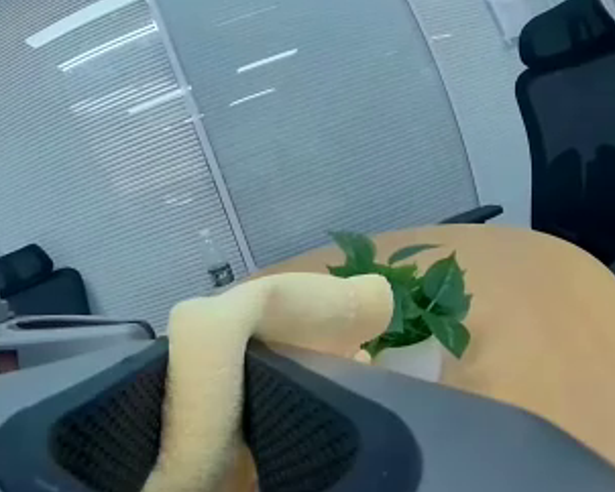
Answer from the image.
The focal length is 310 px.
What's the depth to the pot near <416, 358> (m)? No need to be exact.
About 0.40m from the camera.

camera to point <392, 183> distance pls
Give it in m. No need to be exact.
Roughly 1.37m.

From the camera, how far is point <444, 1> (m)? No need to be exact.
1.28m, roughly.

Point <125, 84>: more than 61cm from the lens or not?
Yes.

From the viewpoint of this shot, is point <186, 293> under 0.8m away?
No.

